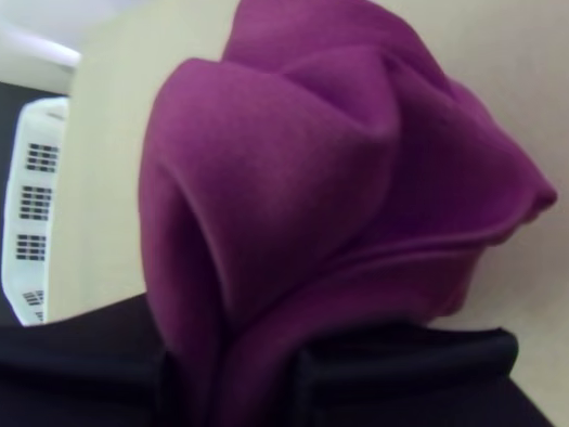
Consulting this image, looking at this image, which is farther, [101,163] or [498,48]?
[101,163]

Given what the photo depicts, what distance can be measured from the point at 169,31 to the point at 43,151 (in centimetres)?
73.6

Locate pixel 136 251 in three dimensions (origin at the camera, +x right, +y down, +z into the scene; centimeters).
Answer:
(-17.6, 4.8, 41.9)

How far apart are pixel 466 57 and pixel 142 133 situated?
363 millimetres

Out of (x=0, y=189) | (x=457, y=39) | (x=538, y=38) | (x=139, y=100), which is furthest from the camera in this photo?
(x=0, y=189)

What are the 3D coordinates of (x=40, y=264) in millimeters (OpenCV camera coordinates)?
(-722, 170, 937)

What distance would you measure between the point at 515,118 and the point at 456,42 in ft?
0.214

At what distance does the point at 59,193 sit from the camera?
0.593m

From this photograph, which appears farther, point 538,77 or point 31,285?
point 31,285

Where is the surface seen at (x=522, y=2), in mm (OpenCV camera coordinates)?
(167, -134, 182)

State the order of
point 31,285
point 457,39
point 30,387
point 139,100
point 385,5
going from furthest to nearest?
point 31,285 → point 139,100 → point 385,5 → point 457,39 → point 30,387

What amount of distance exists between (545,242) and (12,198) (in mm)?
1147

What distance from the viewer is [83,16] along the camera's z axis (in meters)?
0.644

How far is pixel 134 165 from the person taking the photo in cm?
42.8

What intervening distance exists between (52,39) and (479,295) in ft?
3.423

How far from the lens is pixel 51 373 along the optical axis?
3.7 centimetres

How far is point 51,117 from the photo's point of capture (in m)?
0.847

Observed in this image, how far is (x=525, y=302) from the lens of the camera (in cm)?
18.7

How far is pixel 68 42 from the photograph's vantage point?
2.588ft

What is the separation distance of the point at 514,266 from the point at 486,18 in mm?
160

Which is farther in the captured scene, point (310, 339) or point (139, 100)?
point (139, 100)

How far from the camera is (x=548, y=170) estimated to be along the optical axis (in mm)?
181

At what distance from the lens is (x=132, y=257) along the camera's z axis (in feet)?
1.386
